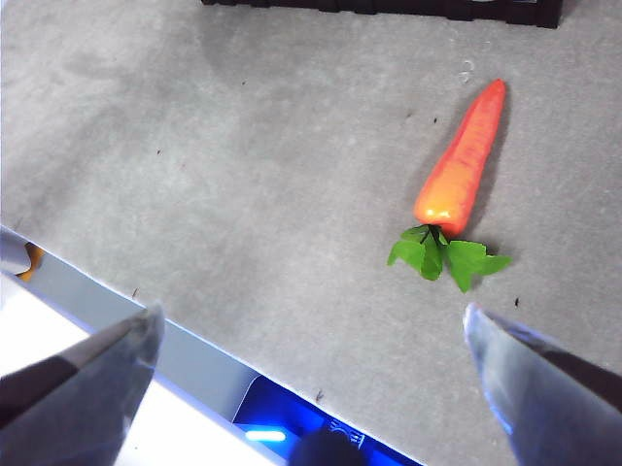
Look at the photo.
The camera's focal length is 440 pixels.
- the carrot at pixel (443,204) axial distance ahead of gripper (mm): 188
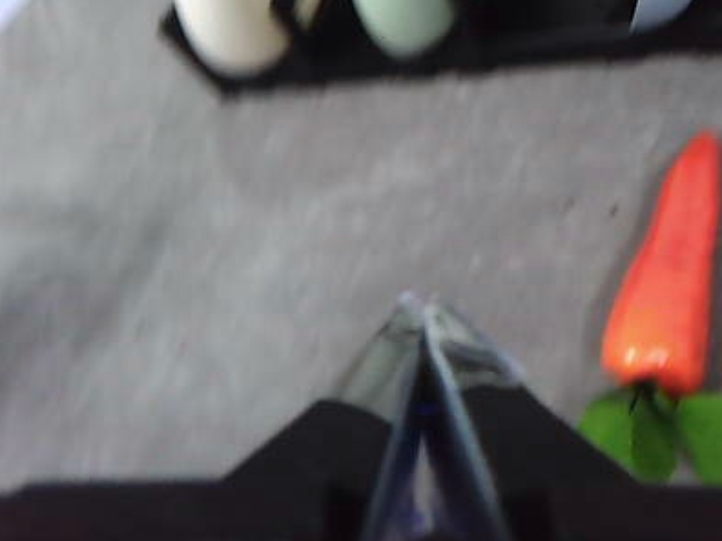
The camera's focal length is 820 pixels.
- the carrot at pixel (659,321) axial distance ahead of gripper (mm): 166
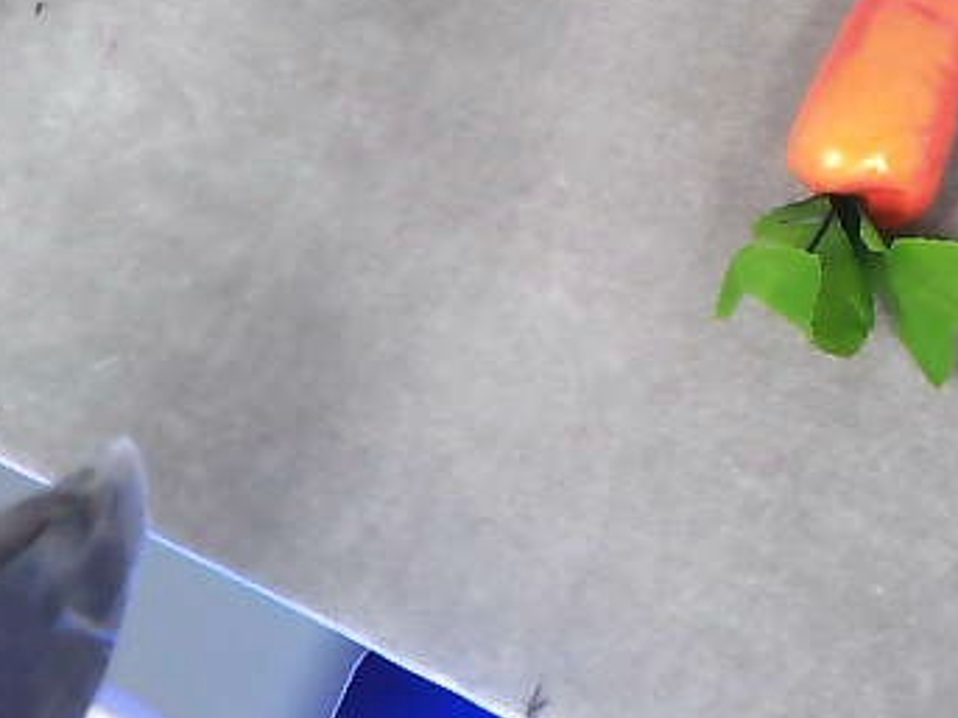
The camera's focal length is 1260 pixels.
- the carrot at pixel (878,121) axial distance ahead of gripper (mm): 190
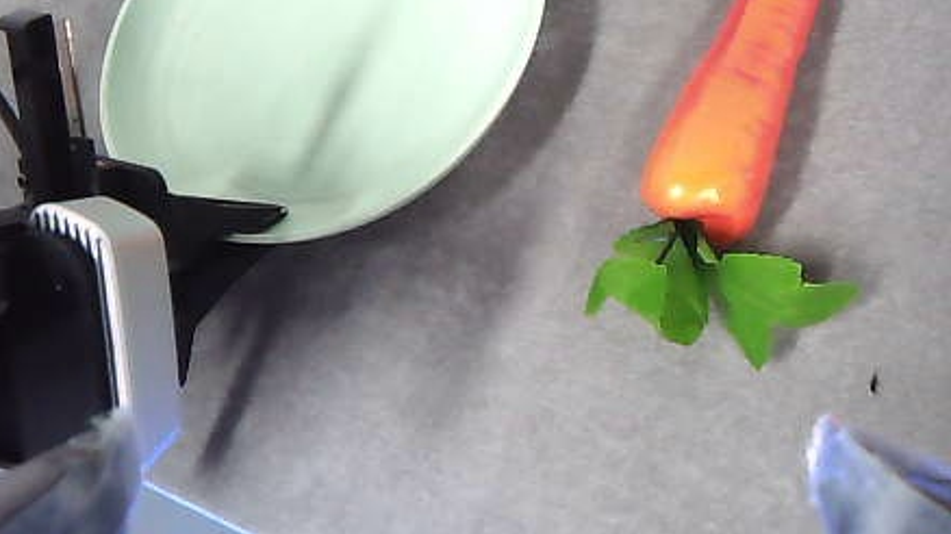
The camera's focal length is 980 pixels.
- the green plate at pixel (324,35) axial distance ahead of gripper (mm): 320
